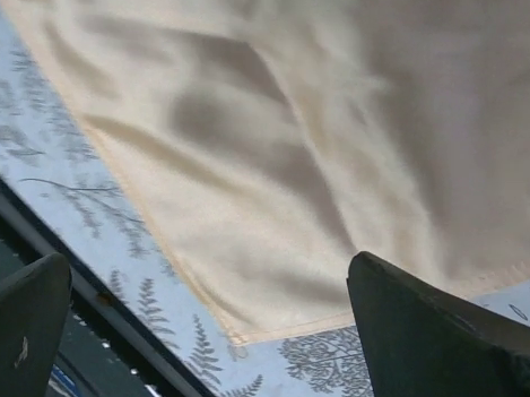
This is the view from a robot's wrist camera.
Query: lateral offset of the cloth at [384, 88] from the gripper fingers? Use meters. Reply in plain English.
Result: About 0.055 m right.
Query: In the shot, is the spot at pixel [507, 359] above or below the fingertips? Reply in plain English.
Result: In the shot, the spot at pixel [507, 359] is below the fingertips.
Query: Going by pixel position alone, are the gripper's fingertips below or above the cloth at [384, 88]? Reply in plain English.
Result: In the 2D image, the gripper's fingertips are below the cloth at [384, 88].
